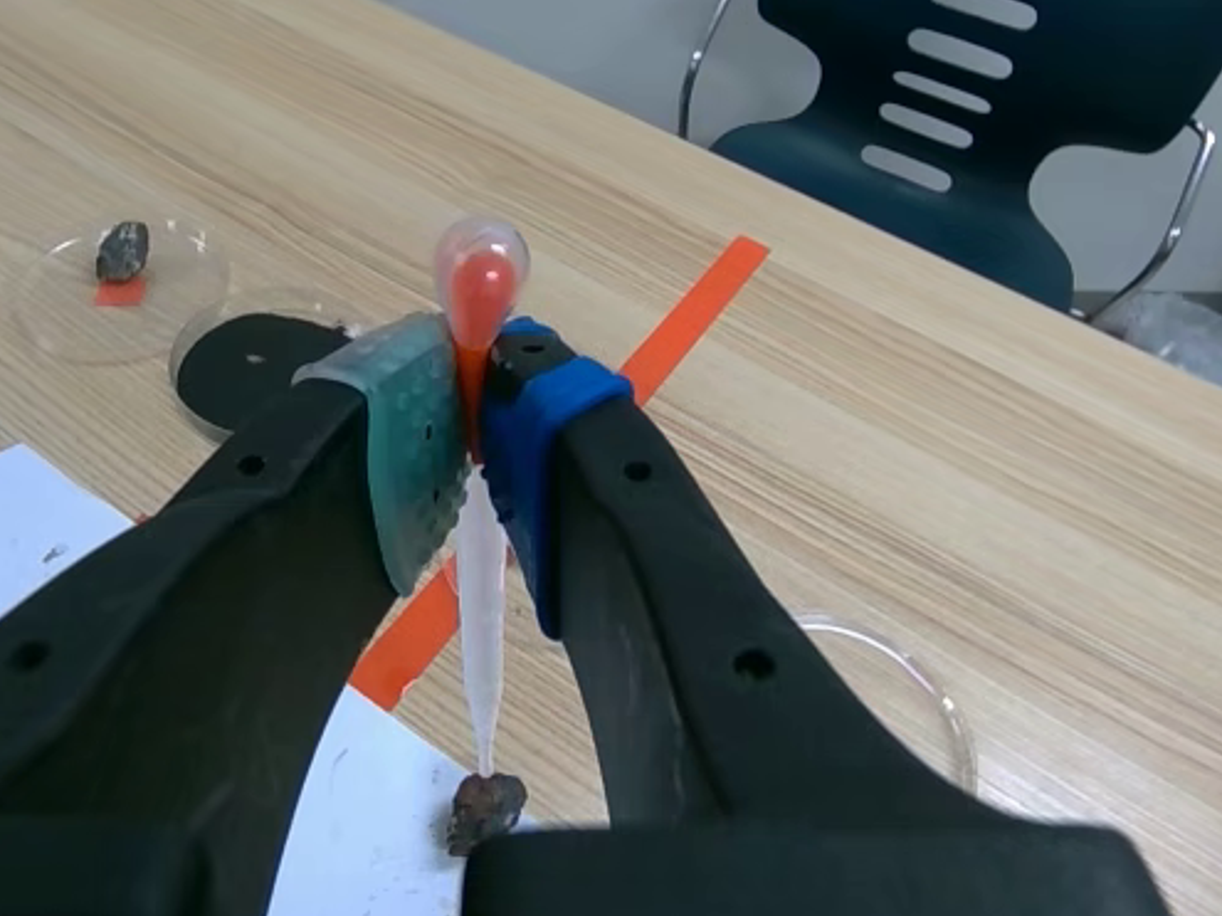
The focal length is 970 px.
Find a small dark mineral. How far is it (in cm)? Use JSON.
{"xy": [487, 808], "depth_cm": 28.9}
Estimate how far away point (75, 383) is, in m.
0.40
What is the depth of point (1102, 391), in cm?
49.0
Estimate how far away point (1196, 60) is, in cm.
88.4
